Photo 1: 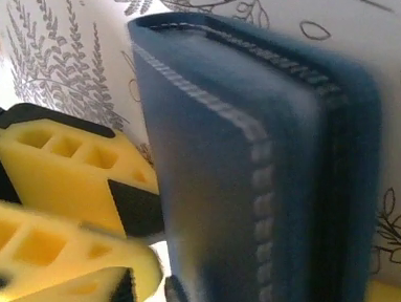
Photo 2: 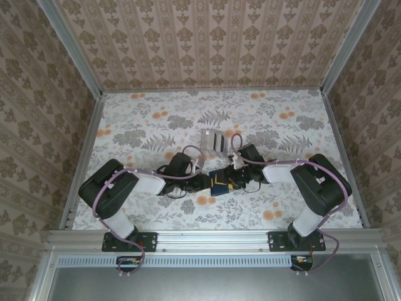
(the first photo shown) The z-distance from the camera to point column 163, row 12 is 0.108 m.
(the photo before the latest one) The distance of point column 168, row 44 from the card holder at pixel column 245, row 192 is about 0.038 m.
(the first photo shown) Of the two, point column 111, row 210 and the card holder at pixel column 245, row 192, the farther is point column 111, row 210.
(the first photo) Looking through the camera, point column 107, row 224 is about 0.140 m away.
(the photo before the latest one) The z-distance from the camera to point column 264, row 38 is 0.077 m.
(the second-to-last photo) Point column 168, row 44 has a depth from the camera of 0.084 m.
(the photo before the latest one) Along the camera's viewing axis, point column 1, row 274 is 0.096 m out.
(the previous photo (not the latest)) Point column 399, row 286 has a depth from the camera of 0.078 m.
